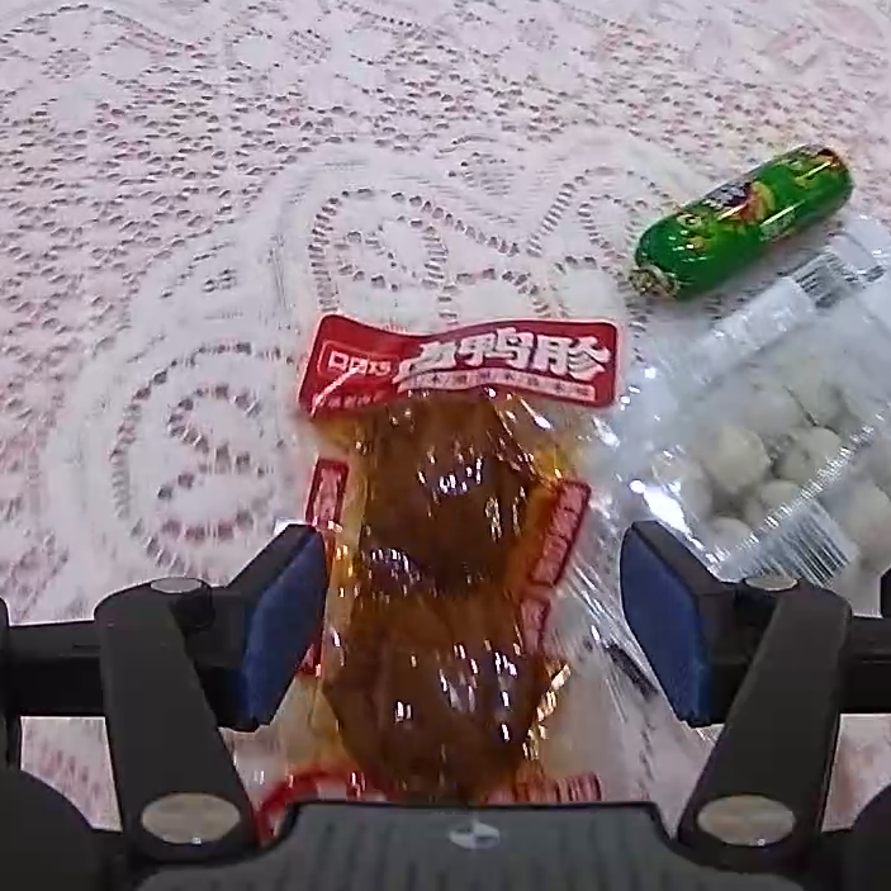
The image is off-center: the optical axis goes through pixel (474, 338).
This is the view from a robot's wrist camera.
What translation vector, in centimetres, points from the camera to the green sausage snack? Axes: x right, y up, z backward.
(6.5, 2.4, -23.5)

